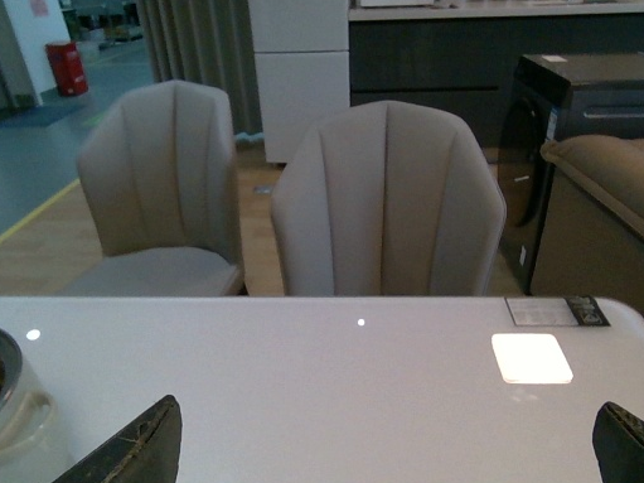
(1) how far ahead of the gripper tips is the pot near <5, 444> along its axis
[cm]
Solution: The pot near <5, 444> is 19.1 centimetres ahead.
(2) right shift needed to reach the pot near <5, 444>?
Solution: No.
